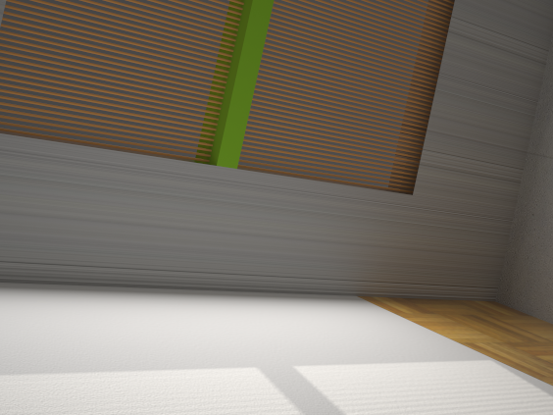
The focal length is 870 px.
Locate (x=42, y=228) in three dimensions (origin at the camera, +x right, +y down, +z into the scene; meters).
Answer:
(-1.08, 0.09, 4.08)

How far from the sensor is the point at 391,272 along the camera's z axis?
5.57 metres

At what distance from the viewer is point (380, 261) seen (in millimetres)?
5494

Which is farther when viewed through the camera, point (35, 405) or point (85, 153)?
point (85, 153)

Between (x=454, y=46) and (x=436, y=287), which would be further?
(x=436, y=287)

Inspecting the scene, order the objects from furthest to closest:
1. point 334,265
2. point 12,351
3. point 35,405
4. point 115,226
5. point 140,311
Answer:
point 334,265, point 115,226, point 140,311, point 12,351, point 35,405

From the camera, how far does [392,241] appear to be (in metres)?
5.52

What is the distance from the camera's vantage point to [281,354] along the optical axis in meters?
3.86

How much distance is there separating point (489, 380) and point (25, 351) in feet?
7.04

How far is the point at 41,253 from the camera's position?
411 cm

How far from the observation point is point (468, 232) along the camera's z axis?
5953 millimetres

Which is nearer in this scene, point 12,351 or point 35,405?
point 35,405

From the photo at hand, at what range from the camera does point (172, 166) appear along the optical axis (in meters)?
4.42

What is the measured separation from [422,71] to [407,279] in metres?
1.34

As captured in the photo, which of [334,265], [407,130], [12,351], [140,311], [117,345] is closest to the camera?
[12,351]

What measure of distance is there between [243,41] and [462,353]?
1.97m

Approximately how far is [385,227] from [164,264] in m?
1.57

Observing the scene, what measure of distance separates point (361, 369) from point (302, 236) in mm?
1293

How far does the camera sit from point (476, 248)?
19.8 ft

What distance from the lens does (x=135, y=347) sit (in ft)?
11.6

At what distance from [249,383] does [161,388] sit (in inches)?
15.6

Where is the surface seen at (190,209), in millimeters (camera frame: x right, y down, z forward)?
(-444, 6, 4548)

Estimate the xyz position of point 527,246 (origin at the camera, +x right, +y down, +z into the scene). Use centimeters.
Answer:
(176, 27, 611)
